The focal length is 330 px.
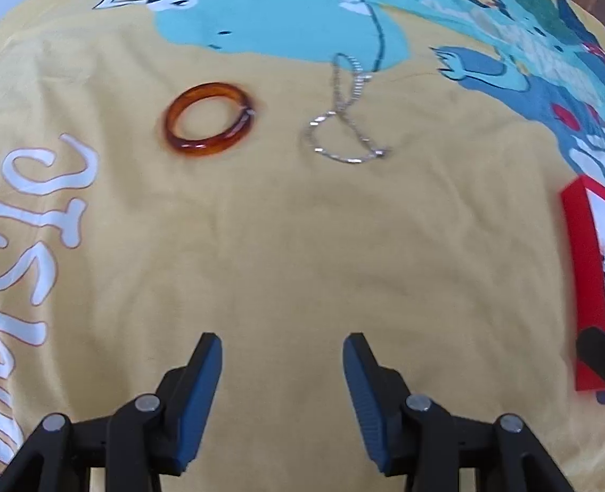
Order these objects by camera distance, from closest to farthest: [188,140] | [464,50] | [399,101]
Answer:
[188,140] → [399,101] → [464,50]

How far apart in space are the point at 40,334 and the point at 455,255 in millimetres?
282

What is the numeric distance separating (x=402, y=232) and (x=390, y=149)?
75mm

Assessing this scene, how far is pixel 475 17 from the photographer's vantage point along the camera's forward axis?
17.53 inches

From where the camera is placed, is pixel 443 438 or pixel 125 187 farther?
pixel 125 187

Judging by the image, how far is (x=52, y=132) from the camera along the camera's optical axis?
0.21m

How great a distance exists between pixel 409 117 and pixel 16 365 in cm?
35.9

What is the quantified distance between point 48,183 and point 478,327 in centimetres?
33.2

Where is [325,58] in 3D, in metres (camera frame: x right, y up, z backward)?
(0.026, 0.189, -0.292)

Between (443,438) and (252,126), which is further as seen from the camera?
(252,126)

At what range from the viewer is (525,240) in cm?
23.2

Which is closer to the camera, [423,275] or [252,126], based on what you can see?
[423,275]

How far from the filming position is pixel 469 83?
1.033 ft

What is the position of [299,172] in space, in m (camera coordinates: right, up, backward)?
(-0.002, 0.052, -0.228)

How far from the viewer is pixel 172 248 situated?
19.4 cm

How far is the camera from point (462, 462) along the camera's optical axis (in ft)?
0.21

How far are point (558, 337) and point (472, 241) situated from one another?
114mm

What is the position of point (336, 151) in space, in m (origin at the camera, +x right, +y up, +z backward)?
(0.026, 0.071, -0.240)

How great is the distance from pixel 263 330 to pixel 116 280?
0.314 ft

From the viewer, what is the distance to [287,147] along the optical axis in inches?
9.30

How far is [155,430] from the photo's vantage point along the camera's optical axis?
6.5 centimetres

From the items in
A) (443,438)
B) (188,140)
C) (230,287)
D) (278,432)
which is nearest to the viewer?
(443,438)

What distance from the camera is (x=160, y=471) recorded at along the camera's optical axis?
0.06 m
